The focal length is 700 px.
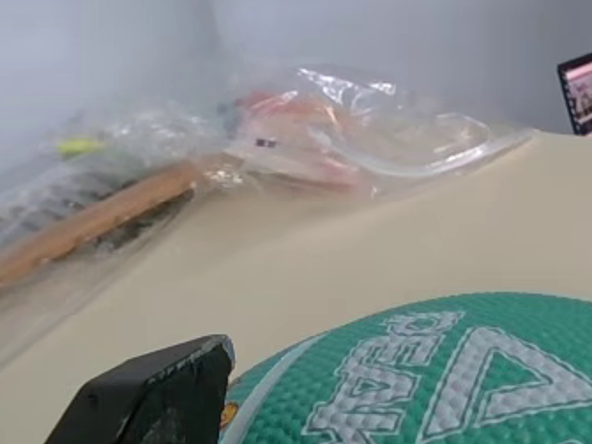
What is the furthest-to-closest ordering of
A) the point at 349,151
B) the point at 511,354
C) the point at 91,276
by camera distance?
the point at 349,151
the point at 91,276
the point at 511,354

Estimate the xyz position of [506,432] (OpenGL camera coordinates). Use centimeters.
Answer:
(2.5, -2.5, -7.9)

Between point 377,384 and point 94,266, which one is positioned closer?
point 377,384

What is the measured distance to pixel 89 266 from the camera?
1.616 feet

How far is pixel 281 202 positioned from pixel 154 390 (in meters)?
0.488

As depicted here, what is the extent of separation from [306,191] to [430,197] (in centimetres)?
9.8

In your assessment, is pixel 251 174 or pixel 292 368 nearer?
pixel 292 368

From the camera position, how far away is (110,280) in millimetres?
477

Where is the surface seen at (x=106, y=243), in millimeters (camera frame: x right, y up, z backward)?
(-131, -16, -516)

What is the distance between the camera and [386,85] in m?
0.704

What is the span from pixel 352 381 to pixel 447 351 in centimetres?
1.4

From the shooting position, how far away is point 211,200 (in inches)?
22.78

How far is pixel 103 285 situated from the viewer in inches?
18.57

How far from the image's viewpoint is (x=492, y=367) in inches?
3.53

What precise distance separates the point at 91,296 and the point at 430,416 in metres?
0.402

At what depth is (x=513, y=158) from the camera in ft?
1.975

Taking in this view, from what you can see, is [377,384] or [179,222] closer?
[377,384]

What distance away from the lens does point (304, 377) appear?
0.104 m

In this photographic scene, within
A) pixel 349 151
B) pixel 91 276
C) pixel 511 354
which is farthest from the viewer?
pixel 349 151

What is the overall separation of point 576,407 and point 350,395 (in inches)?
1.19

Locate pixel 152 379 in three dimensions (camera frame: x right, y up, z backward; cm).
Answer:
(-1.6, -1.8, -7.9)

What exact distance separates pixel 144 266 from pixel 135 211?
0.059 meters

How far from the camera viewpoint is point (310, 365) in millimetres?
108
